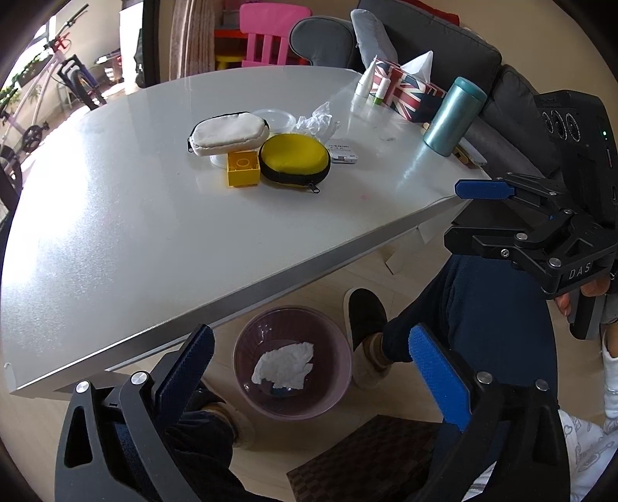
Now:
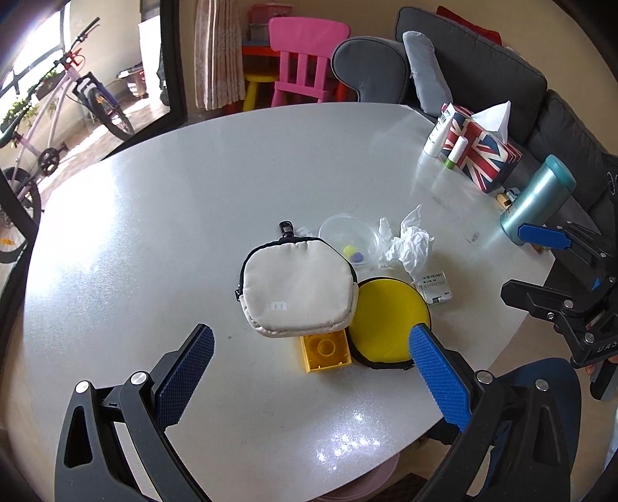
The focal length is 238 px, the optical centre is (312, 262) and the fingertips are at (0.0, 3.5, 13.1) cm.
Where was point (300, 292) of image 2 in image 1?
[227, 130]
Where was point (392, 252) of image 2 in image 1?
[301, 123]
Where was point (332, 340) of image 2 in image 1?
[247, 158]
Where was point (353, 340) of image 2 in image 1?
[263, 158]
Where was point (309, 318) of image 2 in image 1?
[230, 138]
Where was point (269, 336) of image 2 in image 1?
[204, 155]
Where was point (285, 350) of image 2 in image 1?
[216, 181]
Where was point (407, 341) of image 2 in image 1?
[304, 161]
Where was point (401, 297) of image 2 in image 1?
[303, 140]
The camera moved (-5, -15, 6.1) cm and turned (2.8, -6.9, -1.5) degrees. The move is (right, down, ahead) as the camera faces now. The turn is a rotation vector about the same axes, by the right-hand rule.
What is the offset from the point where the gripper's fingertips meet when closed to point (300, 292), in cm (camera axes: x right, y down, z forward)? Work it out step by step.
In image 1: (227, 130)
Lens distortion: too large to triangulate
Depth by eye ≈ 16.3 cm
Right of the camera = (x − centre x) × depth ÷ focal length = (300 − 312) × 16.3 ÷ 238 = -0.8 cm
Down from the camera = (y − centre y) × depth ÷ focal length = (292 − 262) × 16.3 ÷ 238 = 2.1 cm
Offset = (right, down, depth) − fingertips = (-0.8, 2.1, 16.3) − (0.0, 3.5, 13.1) = (-0.8, -1.4, 3.2) cm
Would closing now pinch that exact spot? no
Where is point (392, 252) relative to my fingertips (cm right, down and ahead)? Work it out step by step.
In image 1: (301, 123)
Lens distortion: too large to triangulate
Depth by eye ≈ 20.4 cm
Right of the camera ≈ 7.2 cm
Down from the camera ≈ -0.8 cm
Offset = (right, down, depth) − fingertips = (7.2, -0.8, 20.4) − (0.0, 3.5, 13.1) = (7.2, -4.3, 7.3) cm
Would closing now pinch that exact spot? no
